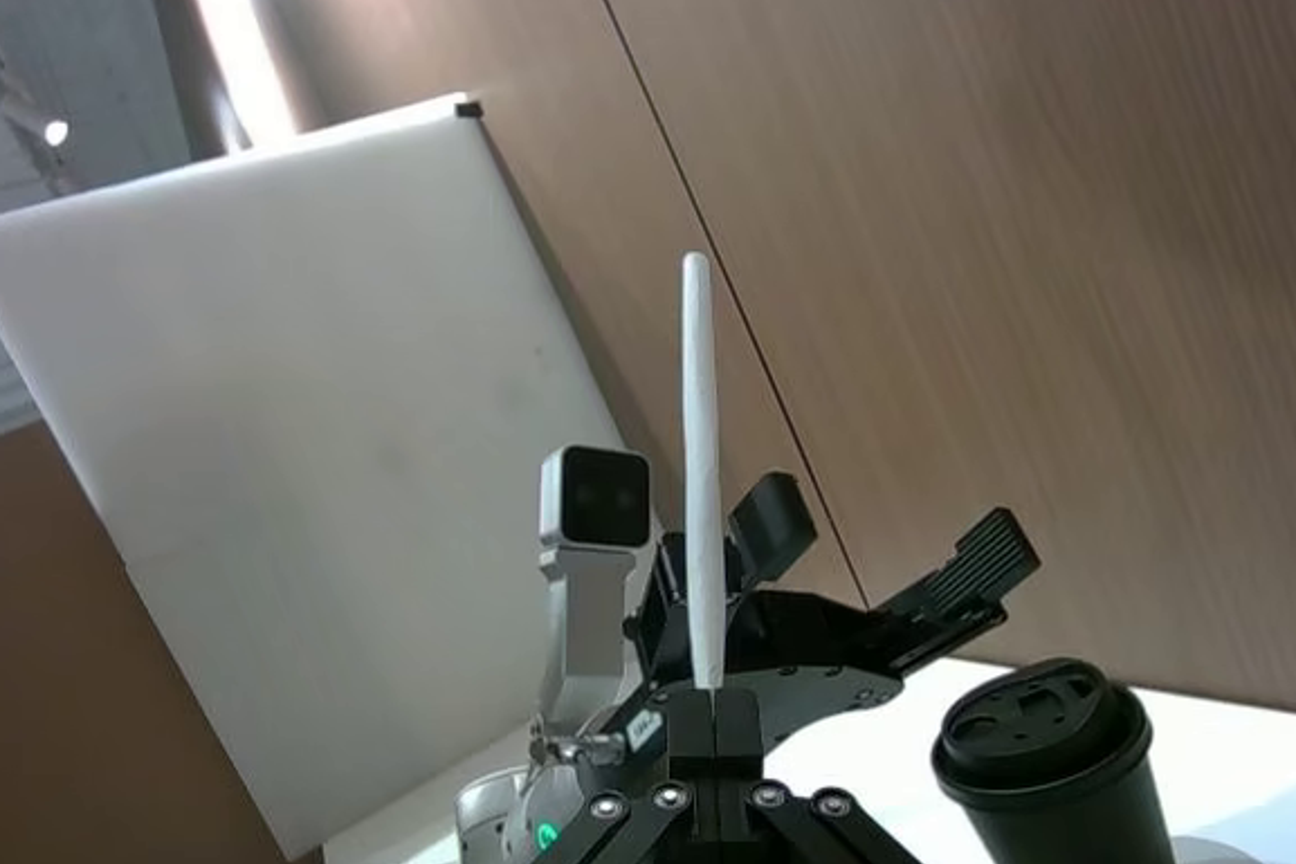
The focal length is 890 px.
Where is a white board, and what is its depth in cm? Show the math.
Pixel: (299, 360)
Opposite edges: (204, 165), (509, 727)
Apparent span = √((509 - 204)² + (727 - 165)²) = 639 px
Physical span ≈ 66.6 cm
Depth = focal length × physical span / apparent span = 890 × 66.6 / 639 = 92.8 cm
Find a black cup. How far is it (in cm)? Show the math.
Pixel: (1043, 748)
Opposite edges: (988, 849), (1149, 769)
Apparent span = √((1149 - 988)² + (849 - 769)²) = 180 px
Physical span ≈ 7.2 cm
Depth = focal length × physical span / apparent span = 890 × 7.2 / 180 = 35.6 cm
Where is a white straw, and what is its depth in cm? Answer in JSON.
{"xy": [704, 535], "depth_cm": 19.1}
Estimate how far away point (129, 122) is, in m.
3.307
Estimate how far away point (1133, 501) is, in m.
0.491
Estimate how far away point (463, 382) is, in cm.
98.2
